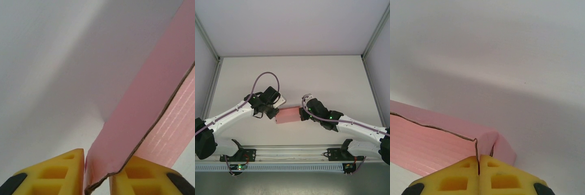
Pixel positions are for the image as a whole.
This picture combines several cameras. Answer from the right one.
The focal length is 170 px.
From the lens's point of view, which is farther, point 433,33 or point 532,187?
point 433,33

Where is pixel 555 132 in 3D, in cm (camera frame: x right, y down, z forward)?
(7.5, 3.9, 19.5)

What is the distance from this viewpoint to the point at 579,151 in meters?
0.182

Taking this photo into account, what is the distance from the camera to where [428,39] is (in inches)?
12.02

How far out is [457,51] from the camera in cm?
27.6

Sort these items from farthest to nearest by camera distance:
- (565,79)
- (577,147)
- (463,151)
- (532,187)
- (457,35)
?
(457,35)
(565,79)
(577,147)
(463,151)
(532,187)

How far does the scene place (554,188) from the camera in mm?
175

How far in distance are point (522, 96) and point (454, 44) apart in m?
0.147

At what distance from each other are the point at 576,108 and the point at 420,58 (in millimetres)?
252

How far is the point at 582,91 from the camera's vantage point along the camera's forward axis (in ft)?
0.667

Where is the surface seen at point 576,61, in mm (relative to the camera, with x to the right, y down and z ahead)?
(111, -45, 218)

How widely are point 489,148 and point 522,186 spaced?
0.046m

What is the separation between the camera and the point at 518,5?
276mm

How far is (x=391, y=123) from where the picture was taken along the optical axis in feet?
0.429

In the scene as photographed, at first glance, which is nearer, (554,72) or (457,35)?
(554,72)

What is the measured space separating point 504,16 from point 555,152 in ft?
0.704

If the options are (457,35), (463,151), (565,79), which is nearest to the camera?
(463,151)

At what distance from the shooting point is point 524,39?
0.819 ft

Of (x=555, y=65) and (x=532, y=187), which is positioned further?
(x=555, y=65)

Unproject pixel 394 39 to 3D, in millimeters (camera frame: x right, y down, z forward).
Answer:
(-188, -118, 333)

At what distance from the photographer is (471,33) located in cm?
28.2

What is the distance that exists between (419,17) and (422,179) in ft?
1.155

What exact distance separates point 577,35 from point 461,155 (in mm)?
218
